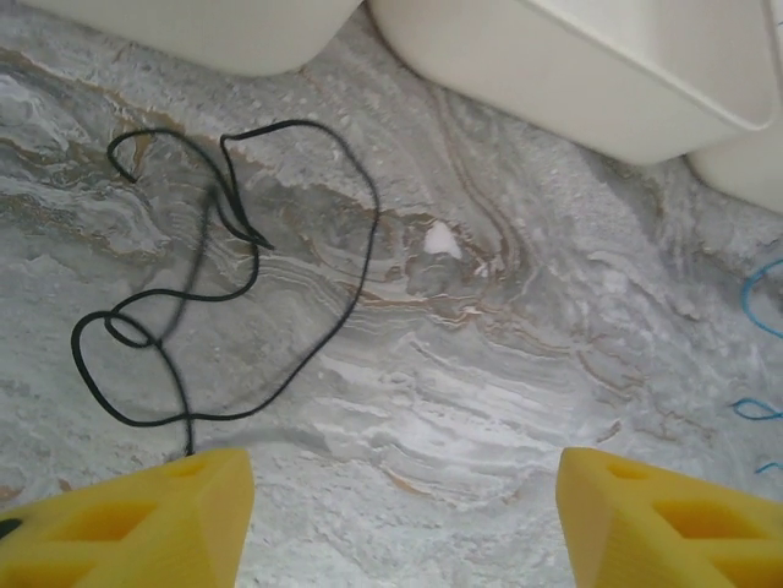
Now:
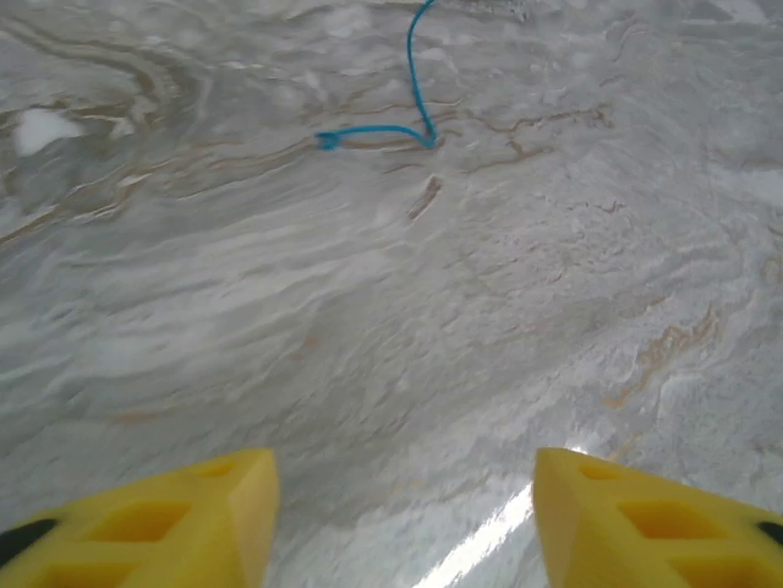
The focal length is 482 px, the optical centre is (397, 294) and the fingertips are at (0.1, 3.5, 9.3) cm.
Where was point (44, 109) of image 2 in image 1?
[447, 226]
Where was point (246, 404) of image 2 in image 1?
[467, 518]
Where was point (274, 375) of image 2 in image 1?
[490, 507]
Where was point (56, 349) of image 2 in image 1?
[383, 405]
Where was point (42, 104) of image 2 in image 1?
[447, 222]
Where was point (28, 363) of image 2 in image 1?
[364, 404]
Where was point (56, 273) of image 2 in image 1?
[407, 348]
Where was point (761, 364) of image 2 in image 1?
out of view
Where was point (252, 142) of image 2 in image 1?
[541, 330]
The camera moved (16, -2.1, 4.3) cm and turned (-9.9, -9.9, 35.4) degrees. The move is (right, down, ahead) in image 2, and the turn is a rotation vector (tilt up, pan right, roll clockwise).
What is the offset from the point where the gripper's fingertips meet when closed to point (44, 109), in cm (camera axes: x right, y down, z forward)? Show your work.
Same point in image 1: (447, 226)
Lens distortion: small
Without the rotation = (447, 226) rotated by (9.9, 9.9, -35.4) degrees = (453, 96)
Parallax in x = 453 - 44 = 409 px
Pixels from centre = 453 - 397 = 56 px
Depth = (focal length * move right - pixels from centre * move ahead) / parallax = (482 * 16 - 56 * 4.3) / 409 = (7712 - 240.8) / 409 = 7471.2 / 409 = 18.3 cm
Right of the camera: about -13.6 cm
Down from the camera: about -7.1 cm
From the fingertips = (right, down, depth) - fingertips = (-13.6, -7.1, 18.3) - (0.1, 3.5, 9.3) = (-13.7, -10.6, 9.0) cm
Between the fingers? no
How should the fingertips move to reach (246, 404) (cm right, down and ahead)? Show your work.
Same point in image 1: (467, 518)
Lens distortion: small
Without the rotation = (467, 518) rotated by (9.9, 9.9, -35.4) degrees = (639, 333)
Parallax in x = 639 - 246 = 393 px
Pixels from centre = 639 - 397 = 242 px
Depth = (focal length * move right - pixels from centre * move ahead) / parallax = (482 * 16 - 242 * 4.3) / 393 = (7712 - 1040.6) / 393 = 6671.4 / 393 = 17.0 cm
Right of the camera = (x - centre x) * depth / focal length = (246 - 397) * 17.0 / 482 = -5.3 cm
Down from the camera = (y - centre y) * depth / focal length = (404 - 294) * 17.0 / 482 = 3.9 cm
From the fingertips = (right, down, depth) - fingertips = (-5.3, 3.9, 17.0) - (0.1, 3.5, 9.3) = (-5.4, 0.4, 7.7) cm
Between the fingers? no
